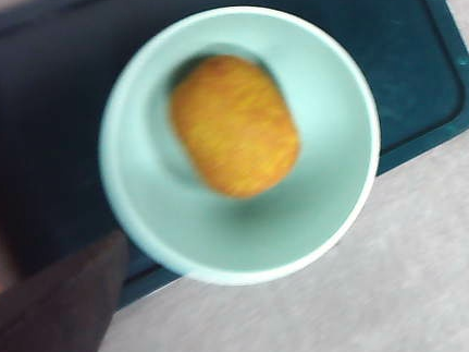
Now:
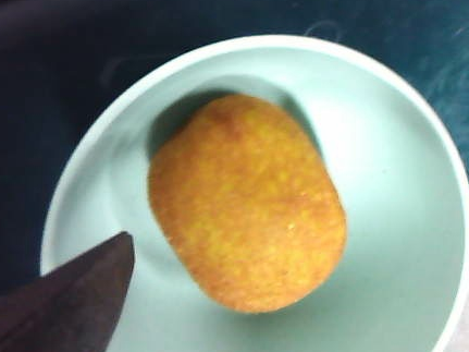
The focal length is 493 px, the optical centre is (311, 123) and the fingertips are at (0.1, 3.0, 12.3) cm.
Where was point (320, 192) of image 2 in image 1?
[279, 110]
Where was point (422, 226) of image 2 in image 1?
[348, 144]
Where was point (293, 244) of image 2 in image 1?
[261, 142]
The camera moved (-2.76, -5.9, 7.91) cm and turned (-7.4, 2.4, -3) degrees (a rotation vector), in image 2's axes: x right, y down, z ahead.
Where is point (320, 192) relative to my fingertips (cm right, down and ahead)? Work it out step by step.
Same point in image 1: (279, 110)
Lens distortion: small
Corrected for the turn = (279, 110) rotated by (7.4, -2.4, 3) degrees = (260, 43)
Shift in y = 43 - 192 = -149 px
Pixels from centre = 43 - 123 = -80 px
Depth = (focal length · move down - pixels from centre · move ahead) / shift = (493 · (-5.9) - (-80) · 7.91) / (-149) = (-2908.7 - (-632.8)) / (-149) = -2275.9 / (-149) = 15.3 cm
Right of the camera = (x - centre x) · depth / focal length = (320 - 311) · 15.3 / 493 = 0.3 cm
Down from the camera = (y - centre y) · depth / focal length = (192 - 123) · 15.3 / 493 = 2.1 cm
From the fingertips = (right, down, depth) - fingertips = (0.3, 2.1, 15.3) - (0.1, 3.0, 12.3) = (0.2, -0.9, 3.0) cm
If I closed now, would that point be between the fingertips? no
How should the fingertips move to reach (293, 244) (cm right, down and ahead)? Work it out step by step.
Same point in image 1: (261, 142)
Lens distortion: small
Corrected for the turn = (261, 142) rotated by (7.4, -2.4, 3) degrees = (241, 75)
Shift in y = 75 - 244 = -169 px
Pixels from centre = 75 - 123 = -48 px
Depth = (focal length · move down - pixels from centre · move ahead) / shift = (493 · (-5.9) - (-48) · 7.91) / (-169) = (-2908.7 - (-379.68)) / (-169) = -2529.02 / (-169) = 15.0 cm
Right of the camera = (x - centre x) · depth / focal length = (293 - 311) · 15.0 / 493 = -0.5 cm
Down from the camera = (y - centre y) · depth / focal length = (244 - 123) · 15.0 / 493 = 3.7 cm
From the fingertips = (right, down, depth) - fingertips = (-0.5, 3.7, 15.0) - (0.1, 3.0, 12.3) = (-0.6, 0.7, 2.7) cm
If I closed now, would that point be between the fingertips? no
